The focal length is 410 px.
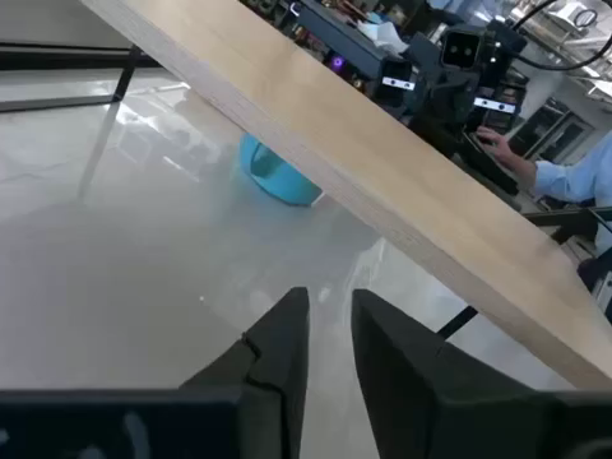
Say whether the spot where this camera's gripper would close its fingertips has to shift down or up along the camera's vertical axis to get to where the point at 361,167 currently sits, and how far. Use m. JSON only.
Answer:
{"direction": "up", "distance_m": 0.048}

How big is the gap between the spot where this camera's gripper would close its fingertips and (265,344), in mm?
40

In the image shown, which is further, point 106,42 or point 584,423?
point 106,42

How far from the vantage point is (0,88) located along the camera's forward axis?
373mm

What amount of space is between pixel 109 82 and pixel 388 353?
51.9 cm

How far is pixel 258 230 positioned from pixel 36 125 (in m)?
0.22

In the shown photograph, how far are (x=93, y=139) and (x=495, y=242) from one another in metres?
0.36

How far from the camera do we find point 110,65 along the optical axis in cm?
51.0

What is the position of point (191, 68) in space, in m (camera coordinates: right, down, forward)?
(-0.050, -0.071, 0.180)

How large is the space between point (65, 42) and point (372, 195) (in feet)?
1.56

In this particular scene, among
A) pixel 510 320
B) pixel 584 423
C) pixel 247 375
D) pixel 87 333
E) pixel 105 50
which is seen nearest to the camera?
pixel 584 423

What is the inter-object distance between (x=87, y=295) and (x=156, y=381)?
0.07 m

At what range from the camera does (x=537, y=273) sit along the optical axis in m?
0.23

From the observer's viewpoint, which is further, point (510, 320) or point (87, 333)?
point (87, 333)

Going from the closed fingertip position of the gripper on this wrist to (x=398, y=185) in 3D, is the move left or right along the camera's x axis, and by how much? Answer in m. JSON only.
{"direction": "right", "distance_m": 0.038}

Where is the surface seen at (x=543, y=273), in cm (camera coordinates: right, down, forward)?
(13.4, 2.5, 23.5)

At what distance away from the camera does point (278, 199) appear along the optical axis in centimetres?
48.5

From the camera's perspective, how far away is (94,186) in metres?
0.34

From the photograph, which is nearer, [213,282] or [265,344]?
[265,344]

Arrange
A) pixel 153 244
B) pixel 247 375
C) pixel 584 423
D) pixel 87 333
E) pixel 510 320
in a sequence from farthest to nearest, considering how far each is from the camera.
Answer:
pixel 153 244 > pixel 87 333 > pixel 510 320 > pixel 247 375 > pixel 584 423

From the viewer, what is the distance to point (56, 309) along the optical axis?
0.786 feet

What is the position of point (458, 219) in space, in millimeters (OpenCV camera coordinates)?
(79, -5, 217)

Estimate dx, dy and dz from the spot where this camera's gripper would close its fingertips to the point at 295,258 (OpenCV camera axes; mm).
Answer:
(-18, 9, 309)

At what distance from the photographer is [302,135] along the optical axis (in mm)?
176

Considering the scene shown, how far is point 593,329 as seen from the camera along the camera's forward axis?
0.21 m

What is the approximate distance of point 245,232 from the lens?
1.333ft

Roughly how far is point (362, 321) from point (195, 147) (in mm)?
431
